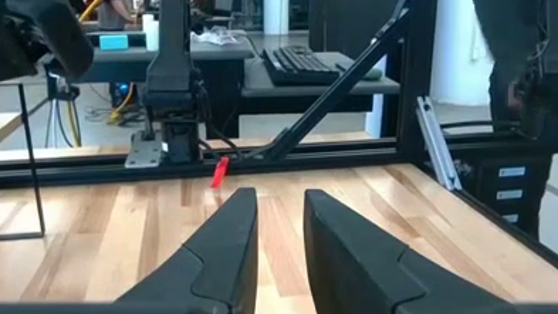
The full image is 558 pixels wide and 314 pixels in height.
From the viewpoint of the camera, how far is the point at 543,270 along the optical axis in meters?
0.47

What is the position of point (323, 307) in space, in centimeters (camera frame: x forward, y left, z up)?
(9.1, -0.8, -2.9)

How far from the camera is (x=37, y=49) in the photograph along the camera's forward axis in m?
0.30

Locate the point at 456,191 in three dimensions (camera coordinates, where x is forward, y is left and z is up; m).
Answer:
(0.651, -0.240, -0.045)

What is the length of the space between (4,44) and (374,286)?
0.31 m

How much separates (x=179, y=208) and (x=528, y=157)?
59.1 centimetres

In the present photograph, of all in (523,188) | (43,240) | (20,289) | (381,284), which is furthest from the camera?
(523,188)

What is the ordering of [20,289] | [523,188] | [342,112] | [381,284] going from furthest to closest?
[342,112] → [523,188] → [20,289] → [381,284]

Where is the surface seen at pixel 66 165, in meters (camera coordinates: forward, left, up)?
(0.681, 0.327, -0.013)

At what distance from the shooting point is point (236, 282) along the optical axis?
2.53 inches

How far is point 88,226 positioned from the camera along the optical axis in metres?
0.54

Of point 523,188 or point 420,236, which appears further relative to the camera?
point 523,188

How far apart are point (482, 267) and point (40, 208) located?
0.47 meters

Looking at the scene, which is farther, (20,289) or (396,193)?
(396,193)

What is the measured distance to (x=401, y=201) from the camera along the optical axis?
61.9cm

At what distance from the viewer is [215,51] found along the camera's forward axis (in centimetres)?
96.6

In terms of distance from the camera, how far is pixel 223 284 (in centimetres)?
6.3

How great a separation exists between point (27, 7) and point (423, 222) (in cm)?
47.2

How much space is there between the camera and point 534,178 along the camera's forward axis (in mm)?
820

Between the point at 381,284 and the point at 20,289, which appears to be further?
the point at 20,289

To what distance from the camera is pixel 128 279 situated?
0.44 metres

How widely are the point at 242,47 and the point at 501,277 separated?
2.361ft
